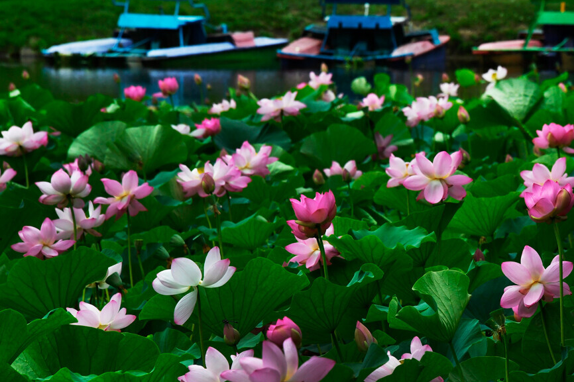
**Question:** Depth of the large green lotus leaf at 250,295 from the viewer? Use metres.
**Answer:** 2.35 meters

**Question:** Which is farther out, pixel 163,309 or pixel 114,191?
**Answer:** Pixel 114,191

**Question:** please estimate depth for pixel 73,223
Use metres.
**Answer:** 2.96 meters

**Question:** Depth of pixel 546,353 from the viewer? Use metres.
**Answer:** 2.34 meters

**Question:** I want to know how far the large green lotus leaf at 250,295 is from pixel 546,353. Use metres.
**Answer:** 0.63 meters

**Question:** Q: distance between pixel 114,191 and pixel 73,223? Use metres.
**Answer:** 0.17 meters

